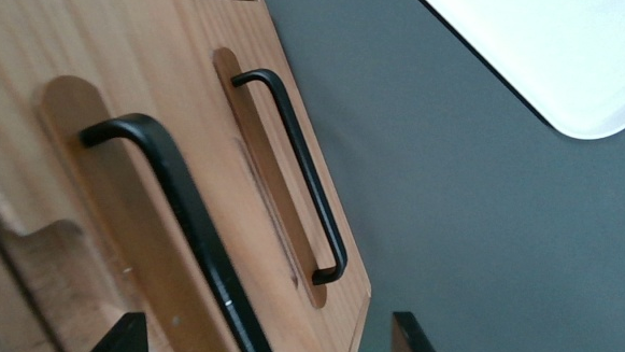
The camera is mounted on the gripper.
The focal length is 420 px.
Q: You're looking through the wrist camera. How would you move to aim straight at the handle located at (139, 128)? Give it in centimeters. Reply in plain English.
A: Shift it 4.4cm to the left and 7.1cm up.
